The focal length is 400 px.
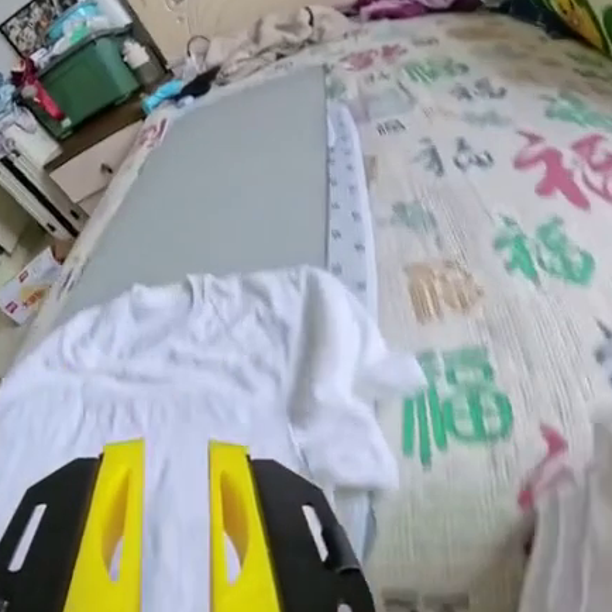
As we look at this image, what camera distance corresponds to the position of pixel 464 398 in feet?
1.22

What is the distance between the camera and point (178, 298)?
1.859 feet

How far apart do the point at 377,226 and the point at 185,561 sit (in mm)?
491

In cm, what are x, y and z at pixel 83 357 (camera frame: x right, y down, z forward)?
(-34.5, 6.5, 55.8)

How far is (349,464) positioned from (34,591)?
32.5 centimetres

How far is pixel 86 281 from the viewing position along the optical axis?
0.74 meters

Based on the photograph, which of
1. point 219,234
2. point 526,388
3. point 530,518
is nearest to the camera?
point 530,518

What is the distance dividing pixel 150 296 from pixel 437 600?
535 mm

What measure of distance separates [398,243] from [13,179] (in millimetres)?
2209

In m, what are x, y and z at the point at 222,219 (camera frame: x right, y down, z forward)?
(-0.139, -0.156, 0.709)

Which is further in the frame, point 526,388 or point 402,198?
point 402,198

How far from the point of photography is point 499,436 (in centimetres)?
33.6

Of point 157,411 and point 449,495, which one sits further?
point 157,411

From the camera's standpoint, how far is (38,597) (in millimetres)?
46

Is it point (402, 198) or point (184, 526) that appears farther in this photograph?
point (402, 198)

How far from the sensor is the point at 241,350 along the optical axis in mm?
467

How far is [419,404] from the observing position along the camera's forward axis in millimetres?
378

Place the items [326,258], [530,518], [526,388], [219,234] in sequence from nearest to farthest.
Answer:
[530,518], [526,388], [326,258], [219,234]

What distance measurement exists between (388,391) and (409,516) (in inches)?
4.96

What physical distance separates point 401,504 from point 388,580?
6.6 cm

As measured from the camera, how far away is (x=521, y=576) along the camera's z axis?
25.0 centimetres

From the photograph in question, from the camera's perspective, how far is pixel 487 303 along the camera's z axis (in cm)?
43.7

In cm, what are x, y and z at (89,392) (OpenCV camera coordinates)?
(-30.4, 11.0, 49.7)
